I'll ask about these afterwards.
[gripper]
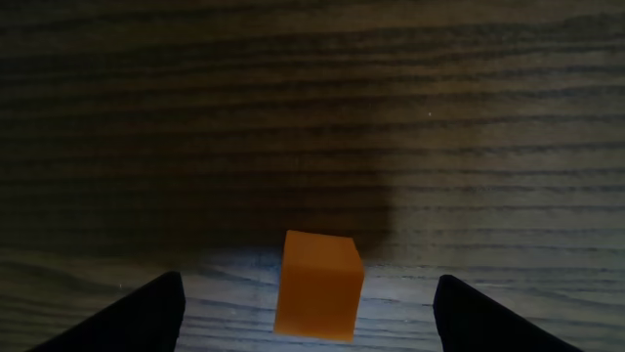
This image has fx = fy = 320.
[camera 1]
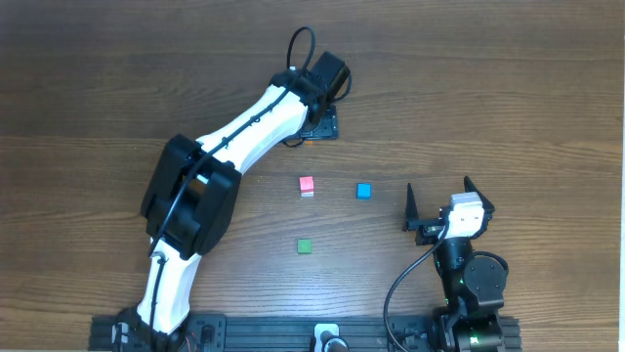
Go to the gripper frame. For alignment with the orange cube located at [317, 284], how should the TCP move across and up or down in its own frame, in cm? 0.3 cm right and 0.2 cm up
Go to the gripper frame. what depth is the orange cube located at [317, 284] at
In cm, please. ~9.7 cm
